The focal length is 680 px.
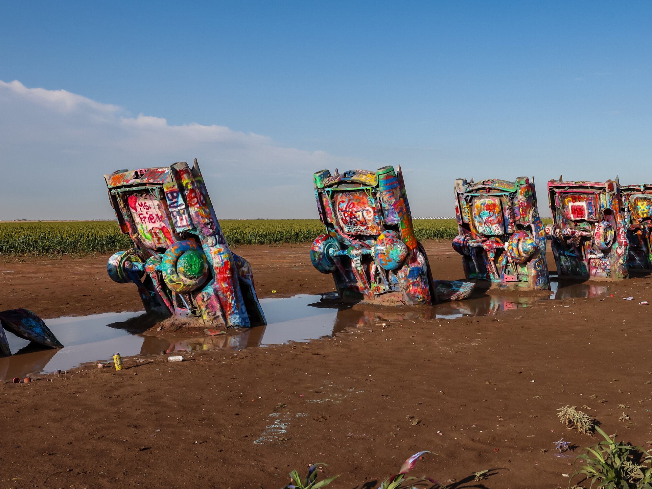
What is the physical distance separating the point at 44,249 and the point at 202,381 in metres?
21.5

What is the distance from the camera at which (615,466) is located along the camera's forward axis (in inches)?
149

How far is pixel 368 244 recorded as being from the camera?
12078 millimetres

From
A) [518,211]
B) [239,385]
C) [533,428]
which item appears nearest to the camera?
[533,428]

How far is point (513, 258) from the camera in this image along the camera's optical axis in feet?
46.0

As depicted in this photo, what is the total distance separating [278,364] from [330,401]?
1.59 meters

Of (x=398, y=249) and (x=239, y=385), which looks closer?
(x=239, y=385)

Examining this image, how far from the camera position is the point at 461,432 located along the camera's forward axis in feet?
16.5

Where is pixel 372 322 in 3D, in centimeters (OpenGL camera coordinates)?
(72, -120, -1040)

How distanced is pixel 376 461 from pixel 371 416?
38.5 inches

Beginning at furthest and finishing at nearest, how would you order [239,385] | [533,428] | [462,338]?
[462,338] → [239,385] → [533,428]

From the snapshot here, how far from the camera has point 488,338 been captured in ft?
28.7

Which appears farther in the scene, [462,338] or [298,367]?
[462,338]

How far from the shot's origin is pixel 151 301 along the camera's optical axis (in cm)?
1090

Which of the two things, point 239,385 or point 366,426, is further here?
point 239,385

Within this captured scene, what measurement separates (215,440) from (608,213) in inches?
532

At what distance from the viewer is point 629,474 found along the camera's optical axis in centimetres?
388

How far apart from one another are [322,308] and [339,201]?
6.41 feet

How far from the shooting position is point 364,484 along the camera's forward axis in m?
4.15

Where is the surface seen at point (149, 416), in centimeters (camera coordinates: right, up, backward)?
(-142, -139, -563)

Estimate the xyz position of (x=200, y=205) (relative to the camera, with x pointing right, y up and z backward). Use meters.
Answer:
(-1.73, 0.54, -9.63)

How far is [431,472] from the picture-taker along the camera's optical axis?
14.1 ft

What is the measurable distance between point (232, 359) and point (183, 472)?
3.36 meters
